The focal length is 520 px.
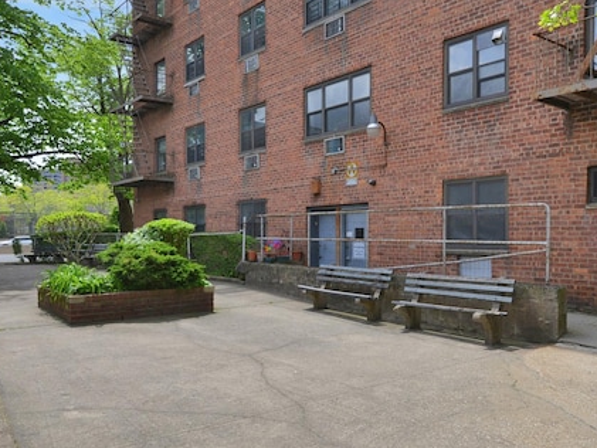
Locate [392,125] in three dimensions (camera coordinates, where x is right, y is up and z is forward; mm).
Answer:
(2303, 2413, 12762)

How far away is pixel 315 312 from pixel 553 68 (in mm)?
6403

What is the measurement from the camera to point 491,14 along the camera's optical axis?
35.4ft

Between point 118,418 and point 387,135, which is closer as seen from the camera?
point 118,418

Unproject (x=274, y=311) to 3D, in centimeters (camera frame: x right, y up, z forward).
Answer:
(-44, -164, 981)

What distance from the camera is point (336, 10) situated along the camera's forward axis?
14.6 meters

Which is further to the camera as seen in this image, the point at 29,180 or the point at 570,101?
the point at 29,180

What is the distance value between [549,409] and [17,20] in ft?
68.7

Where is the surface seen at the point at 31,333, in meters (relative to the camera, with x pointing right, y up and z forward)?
(-3.79, -1.57, 7.60)

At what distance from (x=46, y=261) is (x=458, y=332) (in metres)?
21.4

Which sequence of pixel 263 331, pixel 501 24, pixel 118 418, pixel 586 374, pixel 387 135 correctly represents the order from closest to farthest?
pixel 118 418
pixel 586 374
pixel 263 331
pixel 501 24
pixel 387 135

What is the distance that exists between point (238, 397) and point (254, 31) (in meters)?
15.2

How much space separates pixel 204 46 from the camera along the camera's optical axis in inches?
793

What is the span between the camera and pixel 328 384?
17.3 feet

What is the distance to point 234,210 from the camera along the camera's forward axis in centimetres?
1826

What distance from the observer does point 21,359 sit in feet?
20.3

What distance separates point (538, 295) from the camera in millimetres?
7136

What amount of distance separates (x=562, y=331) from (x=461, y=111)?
18.7 ft

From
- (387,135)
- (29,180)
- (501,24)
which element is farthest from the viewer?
(29,180)

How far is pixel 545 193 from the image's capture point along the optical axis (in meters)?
9.83

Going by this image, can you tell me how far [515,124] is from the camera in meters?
10.3

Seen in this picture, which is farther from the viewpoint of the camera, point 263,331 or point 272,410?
point 263,331

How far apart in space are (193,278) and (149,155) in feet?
50.0
